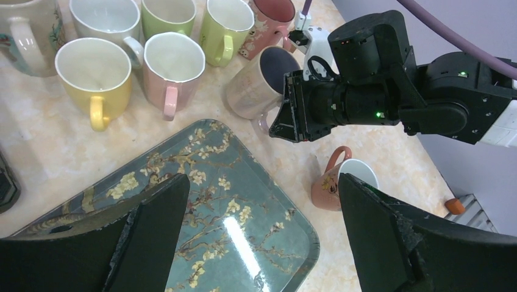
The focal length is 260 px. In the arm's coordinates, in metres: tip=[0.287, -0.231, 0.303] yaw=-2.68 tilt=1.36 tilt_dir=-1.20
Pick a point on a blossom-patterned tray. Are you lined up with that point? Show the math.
Blossom-patterned tray: pixel (248, 246)
Spot straight below the gripper: (188, 239)
Gap right in the picture ≈ 0.093 m
Gap up in the picture ≈ -0.005 m
Picture right, in the arm's axes = (cos(yaw), sin(yaw)) = (cos(-2.68), sin(-2.68)) = (-0.895, -0.445)
Picture up, in the arm's axes = (-sin(yaw), cos(yaw)) = (0.445, -0.895)
Move = gap right × picture right + gap up × picture up = 0.093 × (-0.895, -0.445) + (-0.005) × (0.445, -0.895) = (-0.085, -0.037) m
New position = tip + move = (0.287, -0.231) + (-0.085, -0.037) = (0.202, -0.268) m
Length of the move = √((-0.085)² + (-0.037)²) = 0.093 m
Lined up (within 0.02 m)? 0.093 ≥ 0.02, so no
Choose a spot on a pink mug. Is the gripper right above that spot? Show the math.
Pink mug: pixel (173, 53)
Spot straight below the gripper: (188, 239)
Gap right in the picture ≈ -0.068 m
Gap up in the picture ≈ 0.252 m
Picture right, in the arm's axes = (cos(yaw), sin(yaw)) = (cos(-2.68), sin(-2.68)) = (-0.895, -0.445)
Picture up, in the arm's axes = (-sin(yaw), cos(yaw)) = (0.445, -0.895)
Move = gap right × picture right + gap up × picture up = -0.068 × (-0.895, -0.445) + 0.252 × (0.445, -0.895) = (0.173, -0.195) m
New position = tip + move = (0.287, -0.231) + (0.173, -0.195) = (0.460, -0.426) m
Length of the move = √(0.173² + (-0.195)²) = 0.261 m
Lined up (within 0.02 m)? 0.261 ≥ 0.02, so no
